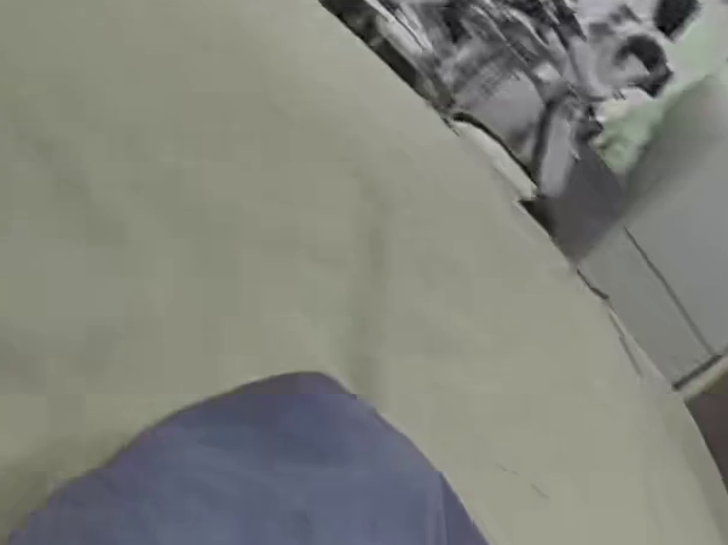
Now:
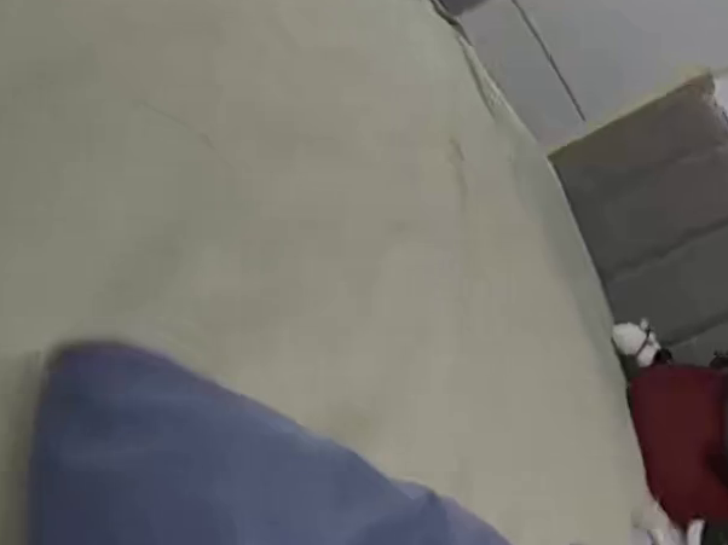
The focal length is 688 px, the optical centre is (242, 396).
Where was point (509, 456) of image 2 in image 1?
out of view
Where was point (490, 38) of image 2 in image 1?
[614, 279]
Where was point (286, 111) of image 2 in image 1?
[578, 477]
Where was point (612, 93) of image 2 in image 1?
[727, 314]
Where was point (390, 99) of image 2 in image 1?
[605, 428]
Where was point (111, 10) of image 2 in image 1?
[514, 441]
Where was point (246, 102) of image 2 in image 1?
[566, 480]
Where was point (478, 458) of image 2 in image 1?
out of view
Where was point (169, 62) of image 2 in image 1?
[539, 468]
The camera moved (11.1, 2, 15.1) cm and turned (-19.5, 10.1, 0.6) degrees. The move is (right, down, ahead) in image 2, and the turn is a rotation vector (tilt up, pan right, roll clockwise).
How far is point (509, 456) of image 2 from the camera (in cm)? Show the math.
In image 1: out of view, so can't triangulate
Depth by eye ~ 30.0 cm
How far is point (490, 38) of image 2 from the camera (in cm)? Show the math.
In image 1: (614, 279)
Lens distortion: too large to triangulate
Depth by eye ~ 281.9 cm
